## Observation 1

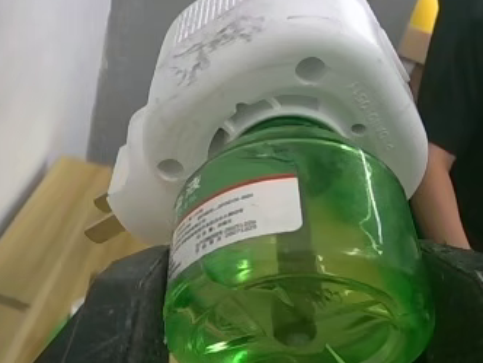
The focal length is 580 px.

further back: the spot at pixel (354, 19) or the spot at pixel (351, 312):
the spot at pixel (354, 19)
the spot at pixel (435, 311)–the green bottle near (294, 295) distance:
22 millimeters
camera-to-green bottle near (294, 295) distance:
79 millimeters
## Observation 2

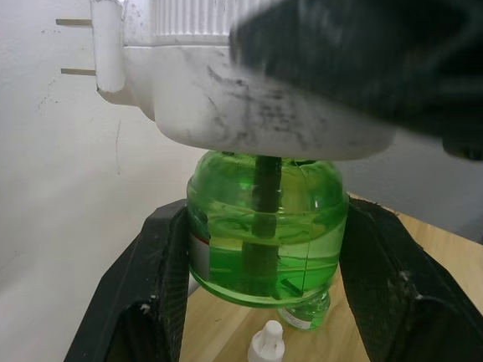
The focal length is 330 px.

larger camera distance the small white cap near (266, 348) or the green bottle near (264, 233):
the small white cap
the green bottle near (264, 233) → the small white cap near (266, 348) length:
215 millimeters
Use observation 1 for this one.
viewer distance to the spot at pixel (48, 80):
521 millimeters
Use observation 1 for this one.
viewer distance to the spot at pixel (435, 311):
83 millimeters
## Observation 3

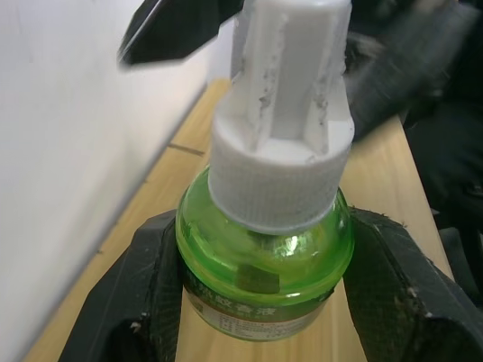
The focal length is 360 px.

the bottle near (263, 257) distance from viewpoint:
68 millimeters
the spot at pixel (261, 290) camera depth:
69 millimeters
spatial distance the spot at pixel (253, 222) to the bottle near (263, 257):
8 millimeters
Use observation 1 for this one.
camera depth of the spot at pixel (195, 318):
83 millimeters
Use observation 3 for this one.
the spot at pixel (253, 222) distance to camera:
65 millimeters
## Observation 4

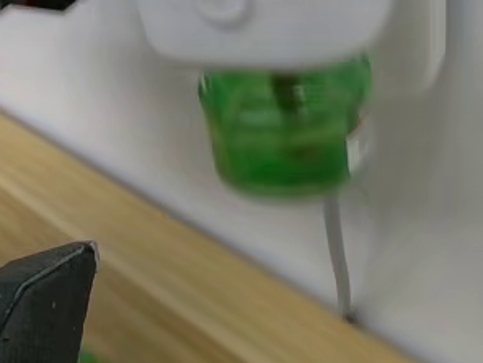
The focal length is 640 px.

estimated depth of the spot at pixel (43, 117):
529 millimeters
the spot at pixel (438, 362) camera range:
342 millimeters
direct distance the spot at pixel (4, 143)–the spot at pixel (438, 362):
367 millimeters
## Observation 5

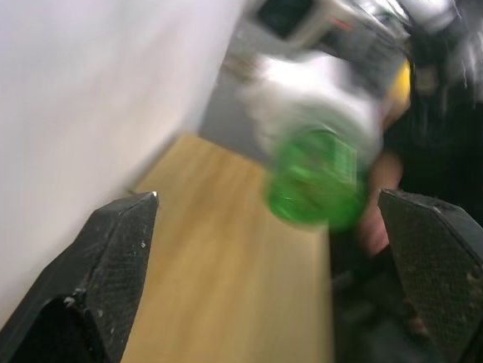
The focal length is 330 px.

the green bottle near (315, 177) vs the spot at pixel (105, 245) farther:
the green bottle near (315, 177)
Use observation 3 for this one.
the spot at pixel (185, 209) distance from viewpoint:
77 millimeters
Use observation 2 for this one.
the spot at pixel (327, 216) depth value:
74 millimeters
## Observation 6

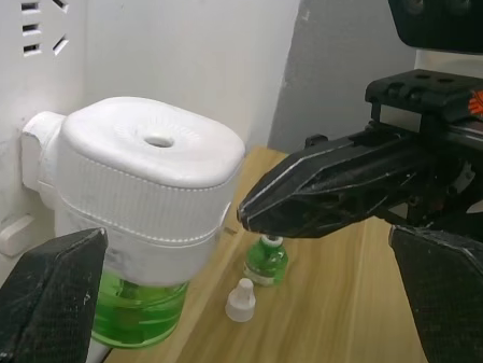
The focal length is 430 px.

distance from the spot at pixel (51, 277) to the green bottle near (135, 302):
98 millimeters
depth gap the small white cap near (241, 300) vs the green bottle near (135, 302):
222 millimeters
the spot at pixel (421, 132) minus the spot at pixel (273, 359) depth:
-191 millimeters
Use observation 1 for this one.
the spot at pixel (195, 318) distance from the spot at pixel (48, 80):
481 millimeters
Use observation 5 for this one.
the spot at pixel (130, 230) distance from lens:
79 millimeters
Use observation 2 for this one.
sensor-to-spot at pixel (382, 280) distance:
66 millimeters
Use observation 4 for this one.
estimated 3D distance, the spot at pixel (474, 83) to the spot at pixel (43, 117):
383 millimeters
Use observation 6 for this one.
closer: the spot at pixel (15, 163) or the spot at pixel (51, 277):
the spot at pixel (51, 277)
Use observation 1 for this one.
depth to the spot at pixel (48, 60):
508 millimeters
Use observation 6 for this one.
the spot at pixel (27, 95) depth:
154 millimeters
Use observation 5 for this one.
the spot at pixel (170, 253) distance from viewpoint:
374 millimeters
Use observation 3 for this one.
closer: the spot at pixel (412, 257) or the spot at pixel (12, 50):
the spot at pixel (412, 257)
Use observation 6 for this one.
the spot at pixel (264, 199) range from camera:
143 millimeters
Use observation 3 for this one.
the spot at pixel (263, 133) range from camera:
58 millimeters
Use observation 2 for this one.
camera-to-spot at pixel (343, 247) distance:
83 millimeters
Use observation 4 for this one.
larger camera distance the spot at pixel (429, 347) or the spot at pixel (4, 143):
the spot at pixel (4, 143)
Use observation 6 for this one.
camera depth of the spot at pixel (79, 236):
91 millimeters
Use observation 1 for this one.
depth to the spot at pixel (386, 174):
93 millimeters
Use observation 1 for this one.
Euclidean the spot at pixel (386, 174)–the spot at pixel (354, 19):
30 millimeters
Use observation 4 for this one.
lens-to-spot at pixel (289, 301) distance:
359 millimeters
